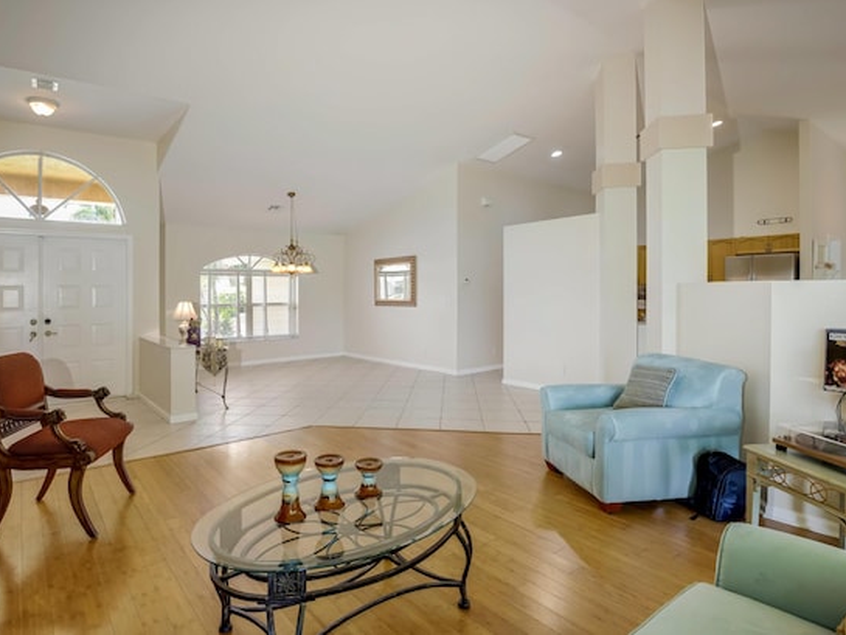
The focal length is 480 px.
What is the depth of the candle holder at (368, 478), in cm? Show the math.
Edges: (368, 456), (368, 499)
Real span ≈ 19.0 cm
Span in pixels = 499 − 456 = 43 px
Depth = focal length × real span / span in pixels = 480 × 19.0 / 43 = 212.1 cm
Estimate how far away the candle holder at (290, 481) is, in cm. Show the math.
Edges: (290, 449), (290, 524)
Real span ≈ 30.1 cm
Span in pixels = 524 − 449 = 75 px
Depth = focal length × real span / span in pixels = 480 × 30.1 / 75 = 192.6 cm
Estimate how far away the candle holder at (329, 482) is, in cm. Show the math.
Edges: (329, 453), (329, 511)
Real span ≈ 24.6 cm
Span in pixels = 511 − 453 = 58 px
Depth = focal length × real span / span in pixels = 480 × 24.6 / 58 = 203.6 cm
